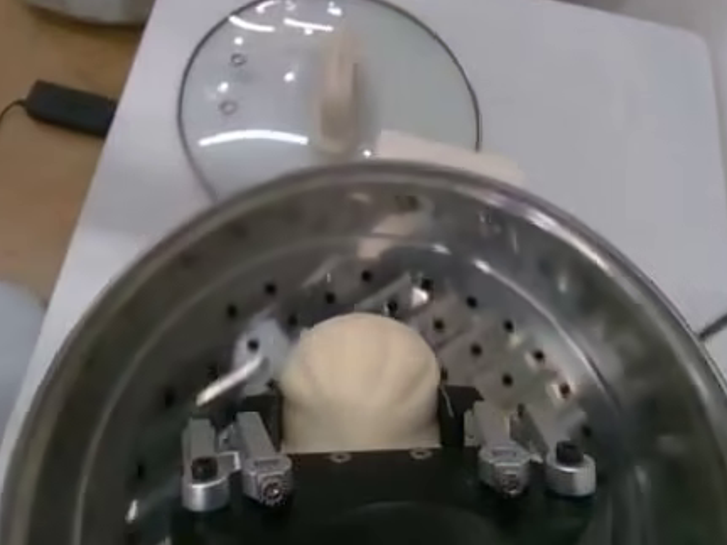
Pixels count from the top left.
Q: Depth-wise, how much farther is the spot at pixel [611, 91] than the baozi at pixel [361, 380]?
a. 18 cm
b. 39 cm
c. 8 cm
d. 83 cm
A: b. 39 cm
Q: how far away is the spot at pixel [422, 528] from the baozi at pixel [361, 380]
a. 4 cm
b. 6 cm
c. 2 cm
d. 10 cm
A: d. 10 cm
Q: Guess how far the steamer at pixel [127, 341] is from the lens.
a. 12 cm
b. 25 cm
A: b. 25 cm
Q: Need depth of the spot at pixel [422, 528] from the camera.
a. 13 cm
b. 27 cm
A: a. 13 cm
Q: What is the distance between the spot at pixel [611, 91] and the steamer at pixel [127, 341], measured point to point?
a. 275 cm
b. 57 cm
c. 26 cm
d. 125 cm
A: b. 57 cm
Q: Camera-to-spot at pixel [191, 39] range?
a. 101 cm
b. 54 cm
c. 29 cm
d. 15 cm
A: b. 54 cm
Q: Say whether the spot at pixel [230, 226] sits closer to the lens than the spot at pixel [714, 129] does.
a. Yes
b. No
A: a. Yes
